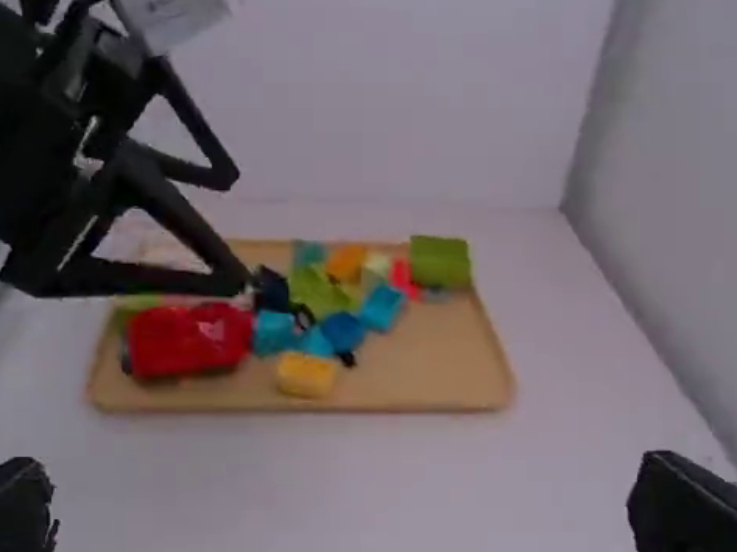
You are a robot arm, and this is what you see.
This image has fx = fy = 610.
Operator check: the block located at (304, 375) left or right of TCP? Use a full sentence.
Relative to the gripper, the block located at (304, 375) is on the left.
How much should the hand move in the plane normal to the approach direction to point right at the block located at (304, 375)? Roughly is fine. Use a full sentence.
The alignment correction needed for the block located at (304, 375) in gripper coordinates is 3 cm left and 24 cm down.
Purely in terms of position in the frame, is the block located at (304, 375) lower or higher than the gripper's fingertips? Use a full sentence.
The block located at (304, 375) is higher in the frame.
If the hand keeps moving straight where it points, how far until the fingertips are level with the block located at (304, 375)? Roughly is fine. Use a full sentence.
The approach-axis offset between the TCP and the block located at (304, 375) is 36 cm.
